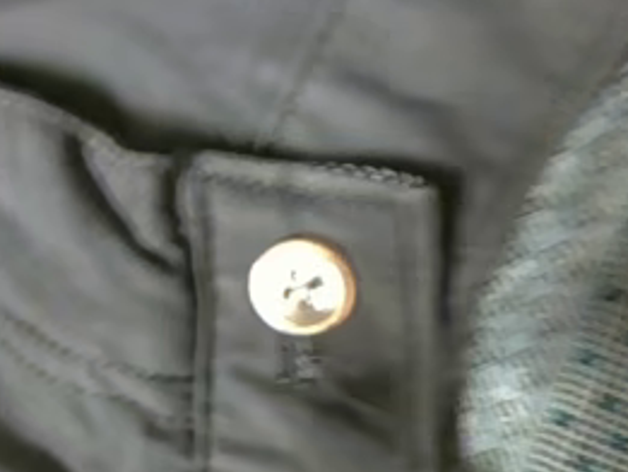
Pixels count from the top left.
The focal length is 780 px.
Q: Does the spot at pixel (27,107) sit beyond the 4 inches mark from the camera?
A: Yes
Q: Measure the spot at pixel (470,326) to the spot at pixel (191,374), straight line. [inches]
A: 2.0 inches
Q: Which is more close to camera, the spot at pixel (470,326) or the spot at pixel (56,434)?
A: The spot at pixel (470,326)
Q: Please tell me the depth of the spot at pixel (232,27) as seen from the camera. [inches]
A: 5.3 inches
Q: How far does the camera sit from the spot at pixel (369,46)? [inches]
A: 4.9 inches
Q: Range to the spot at pixel (191,374)? [inches]
A: 5.5 inches
Q: Find the distance between the spot at pixel (398,75) and the camera. [inches]
A: 4.9 inches
